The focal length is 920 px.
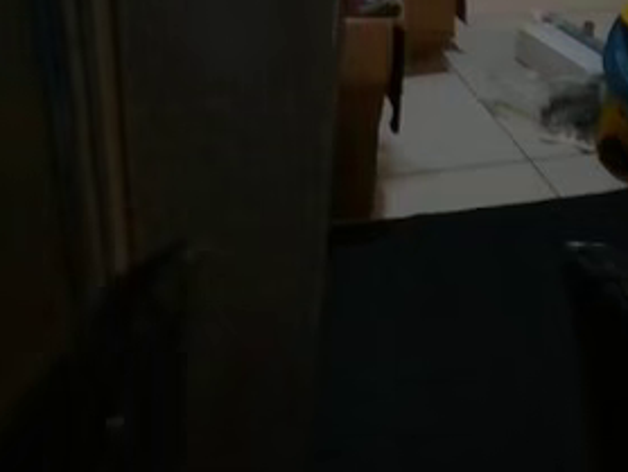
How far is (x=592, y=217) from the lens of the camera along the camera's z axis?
4.777 ft

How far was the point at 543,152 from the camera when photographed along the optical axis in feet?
5.246

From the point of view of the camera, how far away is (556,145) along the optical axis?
1620mm

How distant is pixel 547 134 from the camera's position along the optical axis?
5.395 ft

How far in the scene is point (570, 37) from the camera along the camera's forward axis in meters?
1.781
